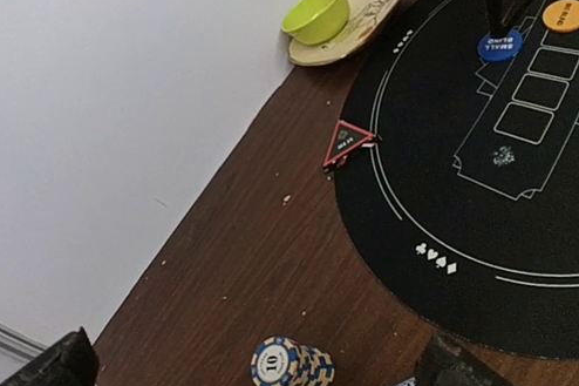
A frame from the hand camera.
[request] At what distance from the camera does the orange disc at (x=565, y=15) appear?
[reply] About 0.281m
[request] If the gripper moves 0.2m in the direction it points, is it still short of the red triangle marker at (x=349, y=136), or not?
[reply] Yes
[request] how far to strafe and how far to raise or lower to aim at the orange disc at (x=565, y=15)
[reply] Right: 0.299m / up: 0.095m
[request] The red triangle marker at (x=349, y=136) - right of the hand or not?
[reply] Yes
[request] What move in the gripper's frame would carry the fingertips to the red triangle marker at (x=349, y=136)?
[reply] Right: 0.098m / down: 0.059m / forward: 0.313m
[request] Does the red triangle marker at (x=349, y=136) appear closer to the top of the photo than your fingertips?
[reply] Yes
